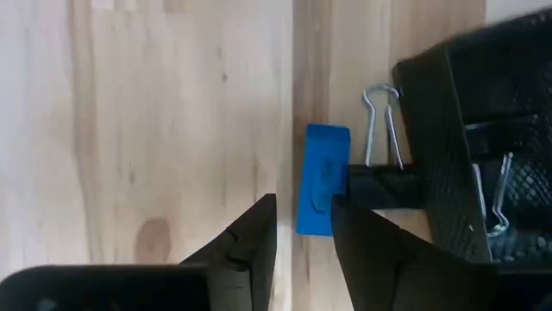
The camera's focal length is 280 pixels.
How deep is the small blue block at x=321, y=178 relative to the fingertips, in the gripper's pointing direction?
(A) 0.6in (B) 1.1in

A

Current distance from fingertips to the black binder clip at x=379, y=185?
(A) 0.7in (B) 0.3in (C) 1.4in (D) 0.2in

C

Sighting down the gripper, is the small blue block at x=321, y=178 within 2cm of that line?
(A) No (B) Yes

B

